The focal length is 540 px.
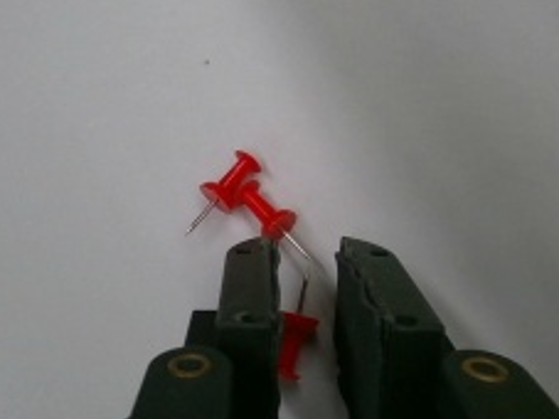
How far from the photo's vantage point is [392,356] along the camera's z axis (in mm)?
68

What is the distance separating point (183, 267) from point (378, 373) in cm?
6.2

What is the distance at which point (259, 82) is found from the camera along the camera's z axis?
0.443ft

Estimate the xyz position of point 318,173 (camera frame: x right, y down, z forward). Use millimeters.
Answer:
(9, -8, 125)

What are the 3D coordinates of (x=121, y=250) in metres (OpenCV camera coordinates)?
(-0.037, 0.010, 0.123)

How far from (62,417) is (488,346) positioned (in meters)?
0.091

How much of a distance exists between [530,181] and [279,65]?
0.064 m

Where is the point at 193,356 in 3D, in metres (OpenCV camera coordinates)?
(-0.011, 0.019, 0.067)

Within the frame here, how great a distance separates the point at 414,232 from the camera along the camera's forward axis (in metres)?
0.117

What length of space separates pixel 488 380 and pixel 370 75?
0.088 m

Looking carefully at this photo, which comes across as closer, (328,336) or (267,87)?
(328,336)

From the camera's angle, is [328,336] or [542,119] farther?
[542,119]

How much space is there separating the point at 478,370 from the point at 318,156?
71 millimetres

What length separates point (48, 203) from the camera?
13.0 cm

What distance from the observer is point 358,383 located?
0.258 feet

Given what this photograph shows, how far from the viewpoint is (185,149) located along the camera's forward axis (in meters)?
0.131

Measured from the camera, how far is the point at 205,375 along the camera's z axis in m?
0.063

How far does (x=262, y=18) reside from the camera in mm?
142

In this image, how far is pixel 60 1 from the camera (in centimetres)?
15.2

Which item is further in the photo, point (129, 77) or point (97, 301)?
point (129, 77)

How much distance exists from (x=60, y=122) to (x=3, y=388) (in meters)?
0.067
